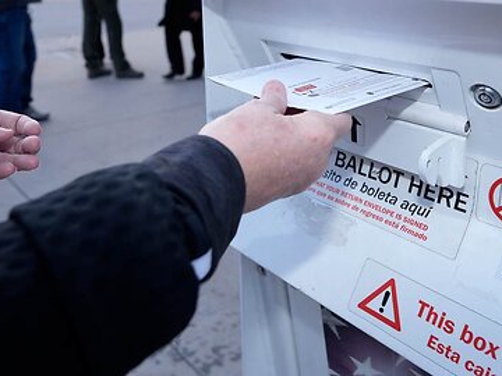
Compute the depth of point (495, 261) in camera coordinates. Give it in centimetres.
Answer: About 95 centimetres.
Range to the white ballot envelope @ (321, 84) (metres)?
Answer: Its depth is about 0.96 metres.
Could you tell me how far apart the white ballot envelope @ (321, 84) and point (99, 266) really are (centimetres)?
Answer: Looks like 35 centimetres.
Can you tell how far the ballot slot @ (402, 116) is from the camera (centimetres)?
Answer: I'd say 98 centimetres.
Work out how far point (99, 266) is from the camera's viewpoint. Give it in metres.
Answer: I'd estimate 0.72 metres.
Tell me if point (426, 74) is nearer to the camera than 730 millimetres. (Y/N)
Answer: N
